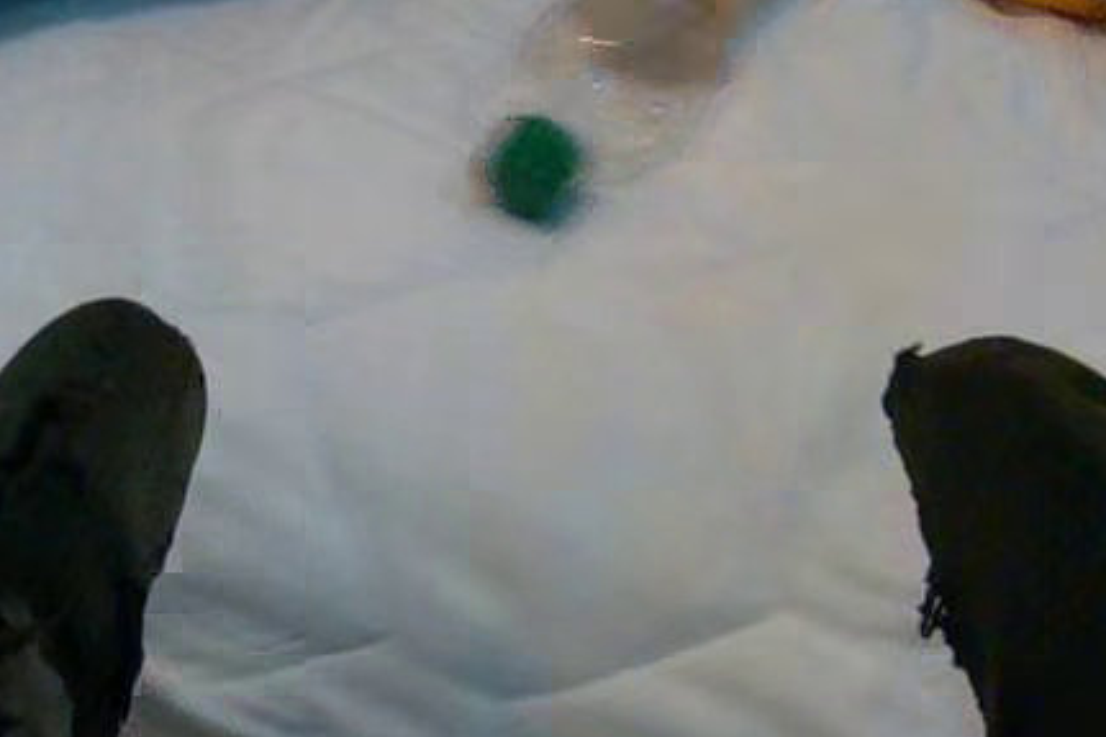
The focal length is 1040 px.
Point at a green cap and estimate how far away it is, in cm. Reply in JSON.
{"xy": [537, 163], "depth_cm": 31.5}
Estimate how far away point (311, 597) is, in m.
0.29
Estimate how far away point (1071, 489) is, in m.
0.08
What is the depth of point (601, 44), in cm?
38.1
